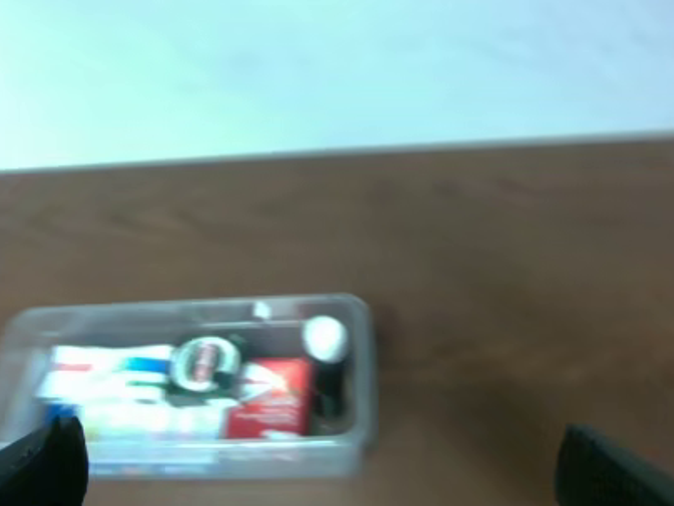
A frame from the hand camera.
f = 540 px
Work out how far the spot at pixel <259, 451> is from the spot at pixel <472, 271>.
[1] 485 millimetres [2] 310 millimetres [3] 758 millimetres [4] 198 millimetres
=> 2
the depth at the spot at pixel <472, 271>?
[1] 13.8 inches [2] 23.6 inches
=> 2
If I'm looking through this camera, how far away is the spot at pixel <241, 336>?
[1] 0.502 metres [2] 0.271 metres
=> 1
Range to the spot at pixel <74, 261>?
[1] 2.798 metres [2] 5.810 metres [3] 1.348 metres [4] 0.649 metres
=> 4
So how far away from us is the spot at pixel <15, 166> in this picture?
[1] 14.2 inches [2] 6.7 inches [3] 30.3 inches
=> 3
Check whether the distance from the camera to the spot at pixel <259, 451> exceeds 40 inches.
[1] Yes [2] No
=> 2
